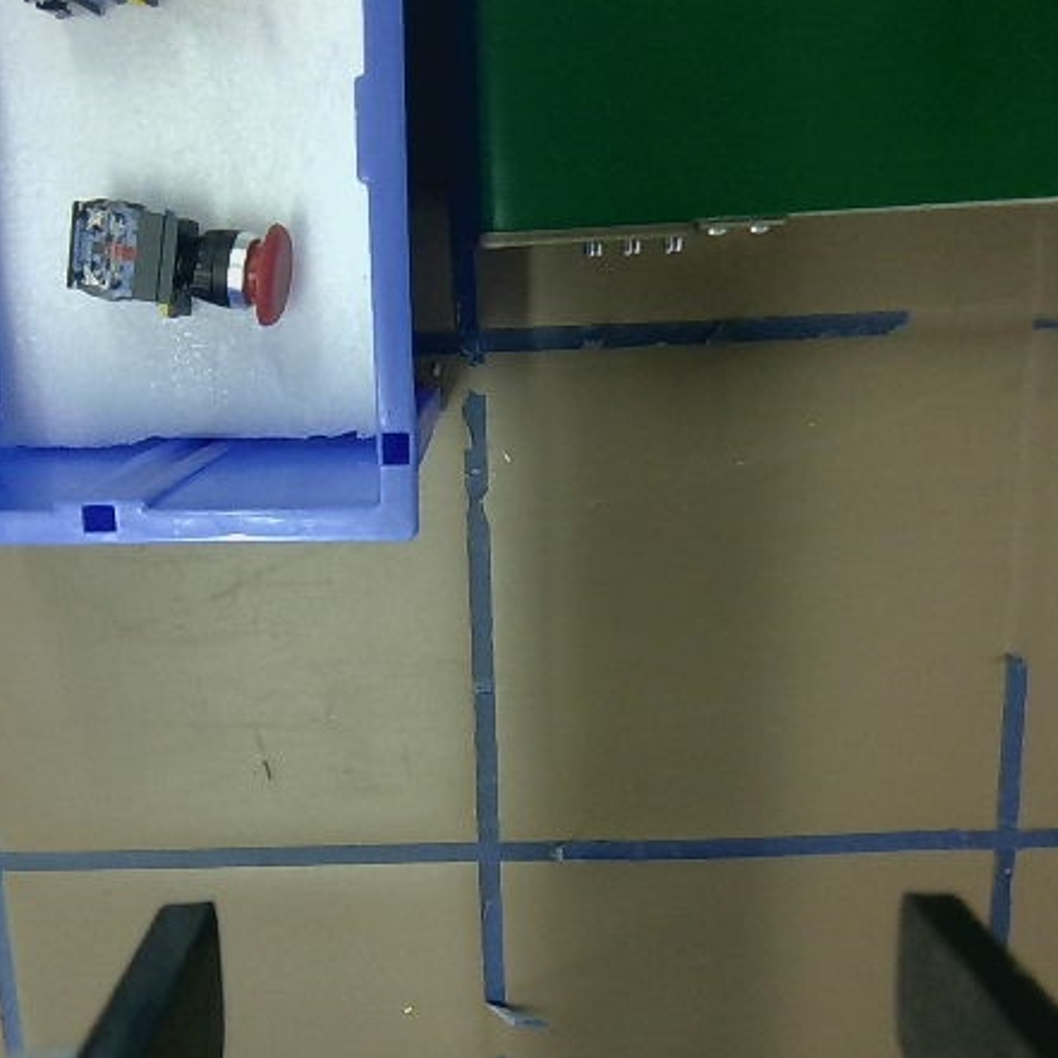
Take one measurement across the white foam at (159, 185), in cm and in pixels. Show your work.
Actual span ≈ 16.5 cm
Opposite edges: (153, 11), (168, 434)
Span in the image = √((168 − 153)² + (434 − 11)²) = 423 px
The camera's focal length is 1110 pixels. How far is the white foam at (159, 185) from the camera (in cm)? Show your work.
Distance = focal length × actual span / span in the image = 1110 × 16.5 / 423 = 43.3 cm
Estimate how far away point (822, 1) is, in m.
0.378
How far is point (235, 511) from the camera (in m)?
0.363
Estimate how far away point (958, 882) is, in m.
0.517
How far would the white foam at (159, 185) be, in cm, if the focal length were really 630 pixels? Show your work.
Distance = focal length × actual span / span in the image = 630 × 16.5 / 423 = 24.6 cm
